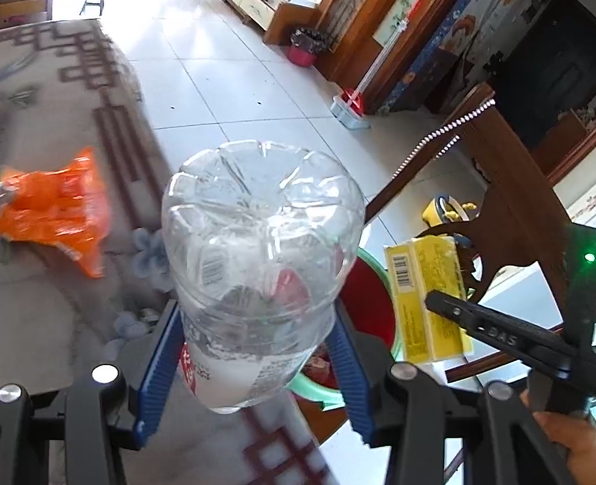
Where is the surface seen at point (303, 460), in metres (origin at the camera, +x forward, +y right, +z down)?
(0.248, 0.010, 0.186)

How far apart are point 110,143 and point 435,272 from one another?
35.3cm

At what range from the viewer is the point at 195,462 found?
21.2cm

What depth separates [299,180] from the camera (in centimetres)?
9.4

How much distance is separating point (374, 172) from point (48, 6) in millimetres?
2153

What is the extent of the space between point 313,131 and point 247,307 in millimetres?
1855

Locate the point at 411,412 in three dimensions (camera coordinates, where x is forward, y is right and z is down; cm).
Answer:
(6.7, 2.6, 3.8)

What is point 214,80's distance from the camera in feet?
5.56

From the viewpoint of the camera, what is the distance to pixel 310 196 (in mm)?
90

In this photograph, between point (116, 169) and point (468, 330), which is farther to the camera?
point (116, 169)

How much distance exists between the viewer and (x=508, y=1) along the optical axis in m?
1.82

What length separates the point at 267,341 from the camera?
0.09 meters

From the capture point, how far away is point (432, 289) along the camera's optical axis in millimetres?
283

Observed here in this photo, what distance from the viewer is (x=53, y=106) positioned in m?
0.30

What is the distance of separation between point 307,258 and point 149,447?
223 millimetres

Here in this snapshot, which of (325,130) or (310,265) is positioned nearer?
(310,265)

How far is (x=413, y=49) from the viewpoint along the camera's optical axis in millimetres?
1826

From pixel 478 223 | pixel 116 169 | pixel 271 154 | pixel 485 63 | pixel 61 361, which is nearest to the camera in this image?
pixel 271 154

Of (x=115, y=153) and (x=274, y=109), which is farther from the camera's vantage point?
(x=274, y=109)

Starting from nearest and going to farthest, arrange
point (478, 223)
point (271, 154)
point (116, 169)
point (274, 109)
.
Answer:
point (271, 154)
point (116, 169)
point (478, 223)
point (274, 109)

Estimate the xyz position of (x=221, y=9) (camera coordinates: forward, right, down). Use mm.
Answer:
(2305, -587, -1944)

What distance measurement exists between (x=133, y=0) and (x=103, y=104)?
97.71 inches

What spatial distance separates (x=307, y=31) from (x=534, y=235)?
2240 mm
